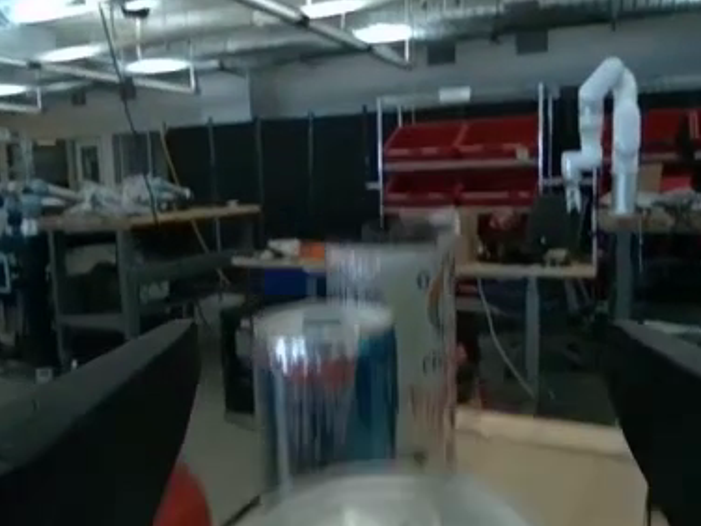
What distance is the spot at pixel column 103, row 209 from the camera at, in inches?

138.0 in

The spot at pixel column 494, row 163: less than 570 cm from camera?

yes

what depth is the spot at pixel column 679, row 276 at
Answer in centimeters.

335.1 cm

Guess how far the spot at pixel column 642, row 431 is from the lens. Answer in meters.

0.095 m

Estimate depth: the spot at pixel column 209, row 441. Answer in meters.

2.844 m

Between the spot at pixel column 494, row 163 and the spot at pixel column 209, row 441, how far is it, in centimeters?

238.4 cm

